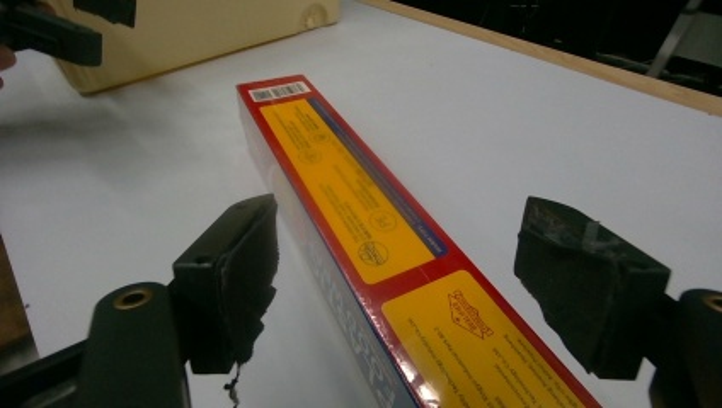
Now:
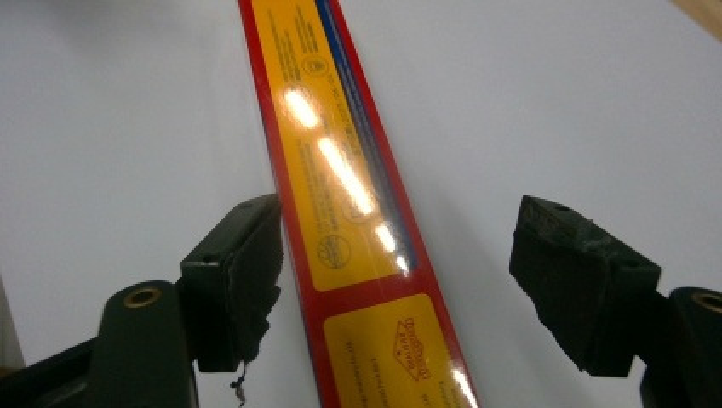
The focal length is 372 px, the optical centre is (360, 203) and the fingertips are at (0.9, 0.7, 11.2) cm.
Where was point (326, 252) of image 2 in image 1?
[366, 255]
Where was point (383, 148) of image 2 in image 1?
[391, 179]
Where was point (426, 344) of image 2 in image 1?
[480, 307]
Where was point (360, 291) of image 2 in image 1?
[405, 278]
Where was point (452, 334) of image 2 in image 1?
[499, 296]
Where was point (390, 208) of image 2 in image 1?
[410, 215]
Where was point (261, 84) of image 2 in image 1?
[279, 154]
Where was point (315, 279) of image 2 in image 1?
[364, 276]
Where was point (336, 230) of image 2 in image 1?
[370, 238]
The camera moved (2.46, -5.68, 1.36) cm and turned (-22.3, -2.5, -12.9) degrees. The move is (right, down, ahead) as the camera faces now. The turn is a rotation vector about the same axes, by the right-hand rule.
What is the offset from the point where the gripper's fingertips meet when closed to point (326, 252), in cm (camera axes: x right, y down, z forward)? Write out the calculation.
Same point in image 1: (366, 255)
Lens distortion: small
Without the rotation = (366, 255) rotated by (22.3, 2.5, 12.9) degrees = (387, 111)
Disparity in y = 111 - 252 = -141 px
Pixels from centre = 111 - 203 = -92 px
Depth = (focal length · move down - pixels from centre · move ahead) / disparity = (372 · (-5.68) - (-92) · 1.36) / (-141) = (-2112.96 - (-125.12)) / (-141) = -1987.84 / (-141) = 14.1 cm
Right of the camera = (x - centre x) · depth / focal length = (326 - 360) · 14.1 / 372 = -1.3 cm
Down from the camera = (y - centre y) · depth / focal length = (252 - 203) · 14.1 / 372 = 1.9 cm
From the fingertips = (right, down, depth) - fingertips = (-1.3, 1.9, 14.1) - (0.9, 0.7, 11.2) = (-2.2, 1.2, 2.9) cm
Is that point where the fingertips would close? no
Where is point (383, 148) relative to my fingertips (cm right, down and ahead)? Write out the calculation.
Same point in image 1: (391, 179)
Lens distortion: small
Without the rotation = (391, 179) rotated by (22.3, 2.5, 12.9) degrees = (434, 33)
Disparity in y = 33 - 148 = -115 px
Pixels from centre = 33 - 203 = -170 px
Depth = (focal length · move down - pixels from centre · move ahead) / disparity = (372 · (-5.68) - (-170) · 1.36) / (-115) = (-2112.96 - (-231.2)) / (-115) = -1881.76 / (-115) = 16.4 cm
Right of the camera = (x - centre x) · depth / focal length = (383 - 360) · 16.4 / 372 = 1.0 cm
Down from the camera = (y - centre y) · depth / focal length = (148 - 203) · 16.4 / 372 = -2.4 cm
From the fingertips = (right, down, depth) - fingertips = (1.0, -2.4, 16.4) - (0.9, 0.7, 11.2) = (0.1, -3.1, 5.2) cm
Is that point where the fingertips would close? no
